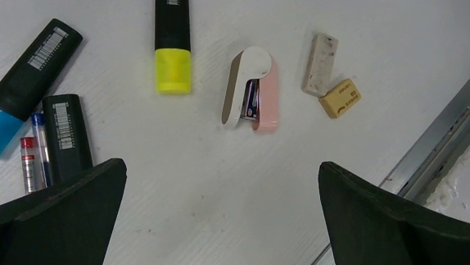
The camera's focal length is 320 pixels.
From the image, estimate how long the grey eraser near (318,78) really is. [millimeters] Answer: It comes to about 55 mm.
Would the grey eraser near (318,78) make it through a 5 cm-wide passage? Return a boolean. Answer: true
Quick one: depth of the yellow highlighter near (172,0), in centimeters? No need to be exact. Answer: About 24 cm.
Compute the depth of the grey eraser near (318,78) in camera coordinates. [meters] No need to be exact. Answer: Looks like 0.28 m.
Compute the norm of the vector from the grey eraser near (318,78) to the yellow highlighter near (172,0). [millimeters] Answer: It comes to 136 mm.
